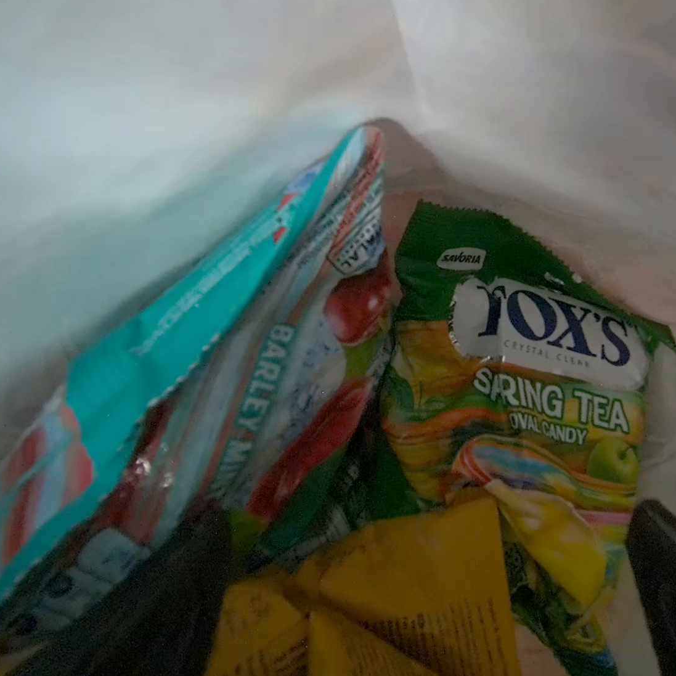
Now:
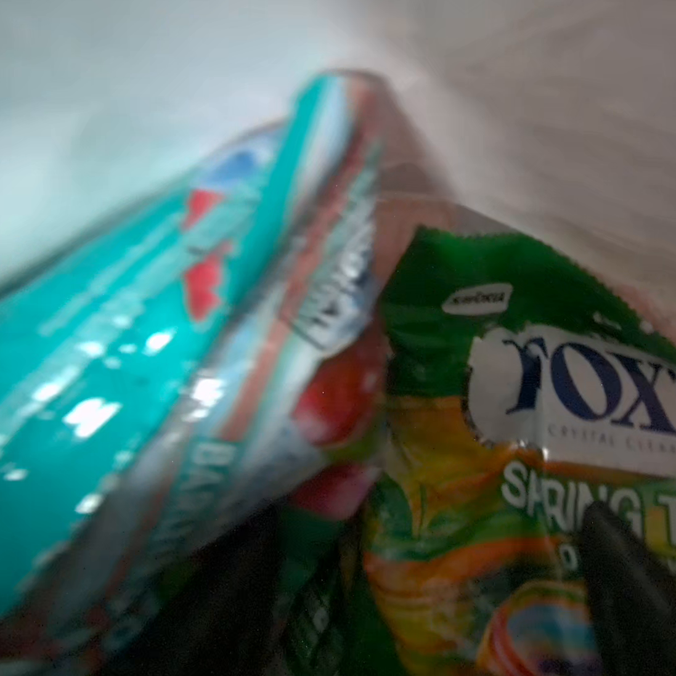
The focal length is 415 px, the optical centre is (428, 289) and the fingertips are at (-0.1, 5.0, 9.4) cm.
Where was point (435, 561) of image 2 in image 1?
[428, 420]
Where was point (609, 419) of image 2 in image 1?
[545, 340]
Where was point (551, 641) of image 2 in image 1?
[500, 466]
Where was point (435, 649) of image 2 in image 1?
[426, 464]
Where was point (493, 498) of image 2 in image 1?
[468, 388]
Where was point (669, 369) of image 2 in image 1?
[596, 313]
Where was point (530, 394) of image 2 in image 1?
[494, 323]
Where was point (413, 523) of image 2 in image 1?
[415, 401]
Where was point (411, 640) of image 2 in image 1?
[410, 461]
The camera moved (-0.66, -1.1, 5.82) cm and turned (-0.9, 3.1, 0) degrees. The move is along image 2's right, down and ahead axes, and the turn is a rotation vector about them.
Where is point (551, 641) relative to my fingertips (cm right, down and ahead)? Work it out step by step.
Match in image 1: (500, 466)
Lens distortion: small
Without the rotation = (500, 466) rotated by (0.9, -3.1, 0) degrees = (477, 457)
Parallax in y = 457 - 641 = -184 px
Pixels from centre = 457 - 289 = 168 px
Depth = (focal length · move down - pixels from centre · move ahead) / parallax = (415 · (-1.1) - 168 · 5.82) / (-184) = (-456.5 - 977.76) / (-184) = -1434.26 / (-184) = 7.8 cm
Right of the camera ≈ 2.3 cm
Down from the camera ≈ 6.2 cm
From the fingertips = (right, down, depth) - fingertips = (2.3, 6.2, 7.8) - (-0.1, 5.0, 9.4) = (2.4, 1.2, -1.6) cm
Between the fingers? maybe
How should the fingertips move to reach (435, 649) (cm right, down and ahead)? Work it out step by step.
Match in image 1: (426, 464)
Lens distortion: small
Without the rotation = (426, 464) rotated by (0.9, -3.1, 0) degrees = (404, 457)
Parallax in y = 457 - 649 = -192 px
Pixels from centre = 457 - 289 = 168 px
Depth = (focal length · move down - pixels from centre · move ahead) / parallax = (415 · (-1.1) - 168 · 5.82) / (-192) = (-456.5 - 977.76) / (-192) = -1434.26 / (-192) = 7.5 cm
Right of the camera ≈ 0.1 cm
Down from the camera ≈ 6.1 cm
From the fingertips = (right, down, depth) - fingertips = (0.1, 6.1, 7.5) - (-0.1, 5.0, 9.4) = (0.2, 1.1, -1.9) cm
Between the fingers? yes
